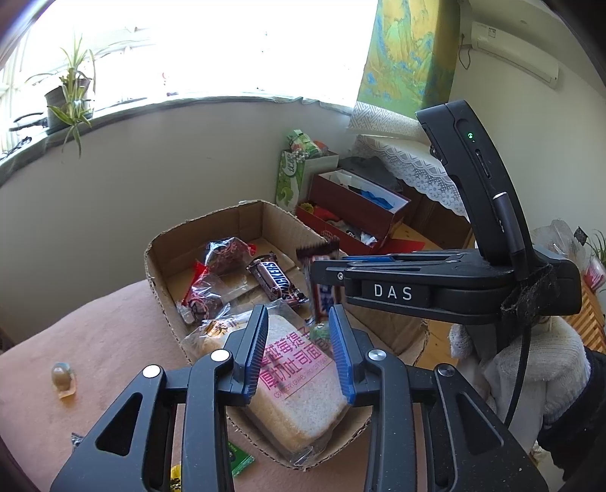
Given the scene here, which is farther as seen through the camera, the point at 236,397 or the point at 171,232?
the point at 171,232

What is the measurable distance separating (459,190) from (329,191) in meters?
0.689

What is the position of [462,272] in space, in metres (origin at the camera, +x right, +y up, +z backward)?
(0.064, -0.009, -0.075)

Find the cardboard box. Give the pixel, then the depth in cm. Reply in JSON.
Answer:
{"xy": [265, 218], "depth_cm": 31.3}

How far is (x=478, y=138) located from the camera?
0.233ft

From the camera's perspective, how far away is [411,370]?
7.1cm

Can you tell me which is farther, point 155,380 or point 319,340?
point 319,340

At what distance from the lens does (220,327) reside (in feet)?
0.494

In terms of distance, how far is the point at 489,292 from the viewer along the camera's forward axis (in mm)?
63

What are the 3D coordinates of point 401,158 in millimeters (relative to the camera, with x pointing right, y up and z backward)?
(453, 408, -897)

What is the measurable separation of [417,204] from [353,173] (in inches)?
23.04

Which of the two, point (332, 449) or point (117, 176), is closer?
point (332, 449)

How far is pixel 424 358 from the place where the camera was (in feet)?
1.594

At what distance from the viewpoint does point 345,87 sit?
168.6 cm

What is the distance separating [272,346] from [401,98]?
1.380 meters

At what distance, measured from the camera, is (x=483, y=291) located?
6.4cm

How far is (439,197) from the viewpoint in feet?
2.710

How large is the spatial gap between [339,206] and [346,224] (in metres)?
0.064
